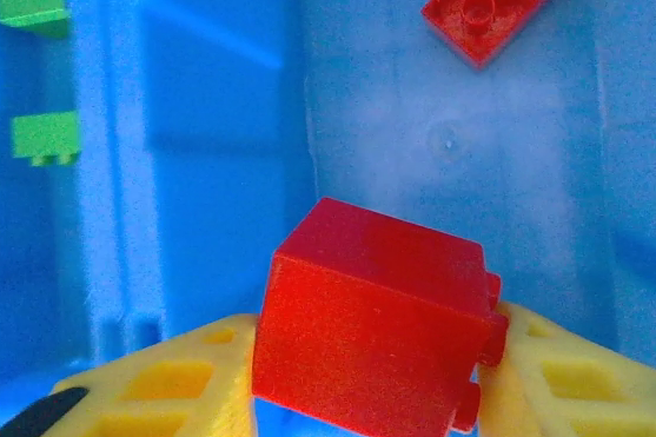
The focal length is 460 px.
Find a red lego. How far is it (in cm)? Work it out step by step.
Pixel: (377, 322)
Edges: (266, 293), (497, 363)
Apparent size = sqrt((497 - 266)^2 + (363 - 293)^2) = 241 px
Actual size: about 4.1 cm
Distance = focal length * actual size / apparent size = 460 * 4.1 / 241 = 7.8 cm
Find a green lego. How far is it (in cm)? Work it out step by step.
Pixel: (42, 137)
Edges: (44, 114), (47, 164)
Apparent size = sqrt((47 - 44)^2 + (164 - 114)^2) = 50 px
Actual size: about 2.4 cm
Distance = focal length * actual size / apparent size = 460 * 2.4 / 50 = 22.1 cm
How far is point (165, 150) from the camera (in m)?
0.113
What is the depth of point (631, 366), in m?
0.070
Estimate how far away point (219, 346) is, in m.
0.076
